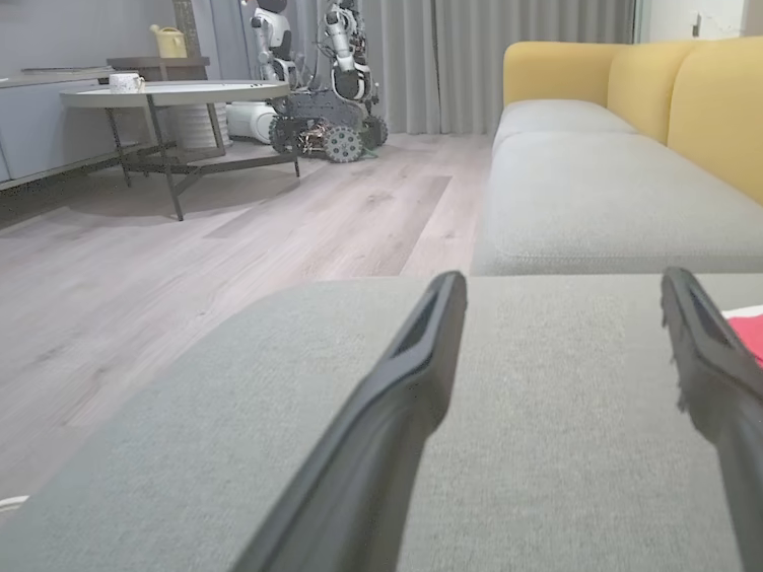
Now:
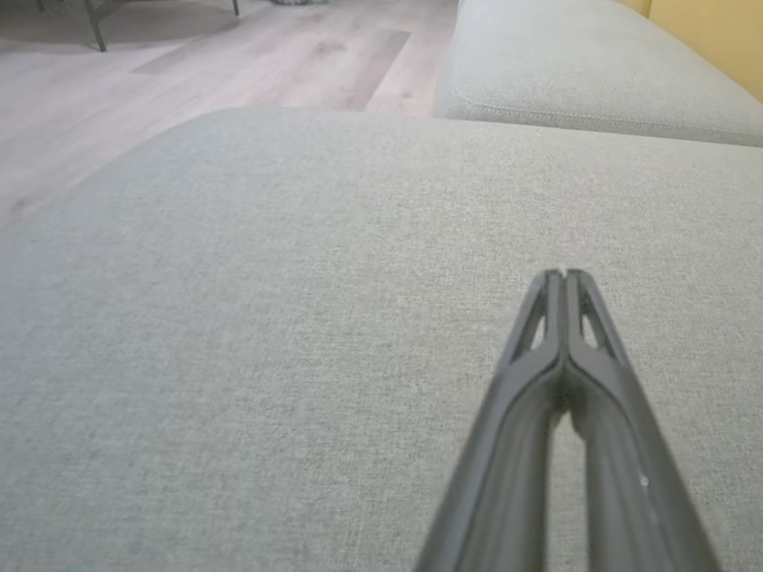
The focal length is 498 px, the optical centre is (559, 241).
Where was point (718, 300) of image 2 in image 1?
hidden
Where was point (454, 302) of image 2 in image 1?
[495, 484]
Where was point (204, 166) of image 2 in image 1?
[271, 353]
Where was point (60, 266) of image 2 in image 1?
[147, 466]
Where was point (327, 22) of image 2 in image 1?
[377, 175]
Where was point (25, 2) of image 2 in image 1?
[116, 179]
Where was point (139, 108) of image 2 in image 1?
[210, 270]
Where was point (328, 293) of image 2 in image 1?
hidden
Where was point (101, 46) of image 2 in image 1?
[180, 215]
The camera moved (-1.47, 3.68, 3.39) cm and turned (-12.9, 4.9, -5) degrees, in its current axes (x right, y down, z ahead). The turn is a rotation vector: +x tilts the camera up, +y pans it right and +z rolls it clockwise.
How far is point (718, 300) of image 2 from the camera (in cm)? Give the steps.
In image 1: hidden, so can't triangulate
Depth ≈ 31.2 cm
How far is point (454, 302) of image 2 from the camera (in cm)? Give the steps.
In image 1: (495, 484)
Lens distortion: small
Corrected for the turn = (495, 484) rotated by (12.9, -4.9, 5) degrees = (443, 352)
Disparity in y = 352 - 302 = 50 px
Pixels from centre = 352 - 241 = 111 px
Depth = (focal length * move down - pixels from centre * move ahead) / disparity = (498 * 3.68 - 111 * 3.39) / 50 = (1832.64 - 376.29) / 50 = 1456.35 / 50 = 29.1 cm
